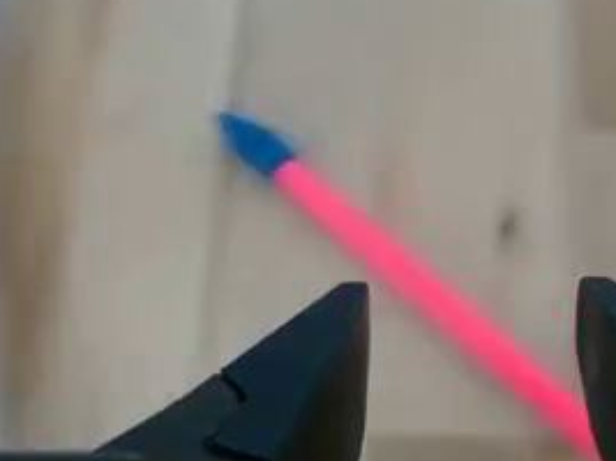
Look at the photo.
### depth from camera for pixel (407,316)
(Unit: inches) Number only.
7

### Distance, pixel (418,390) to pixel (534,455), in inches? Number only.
1

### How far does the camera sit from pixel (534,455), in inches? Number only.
6

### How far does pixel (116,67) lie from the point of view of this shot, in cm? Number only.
23

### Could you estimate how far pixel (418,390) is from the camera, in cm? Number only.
17

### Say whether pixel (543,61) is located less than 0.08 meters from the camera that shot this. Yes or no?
no

